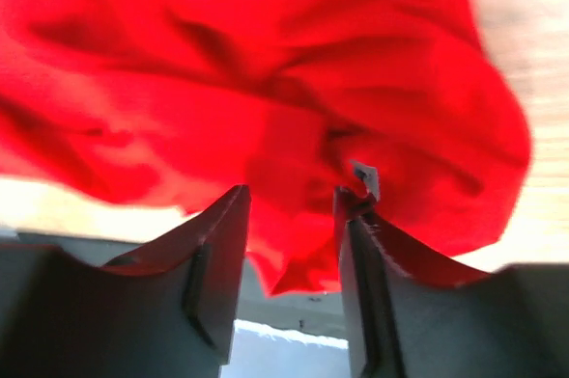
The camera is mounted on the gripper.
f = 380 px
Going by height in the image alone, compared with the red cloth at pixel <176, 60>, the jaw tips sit lower.
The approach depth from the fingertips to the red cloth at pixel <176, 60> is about 4.3 cm.
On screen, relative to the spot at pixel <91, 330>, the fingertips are higher.
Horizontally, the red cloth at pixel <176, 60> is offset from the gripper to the left.
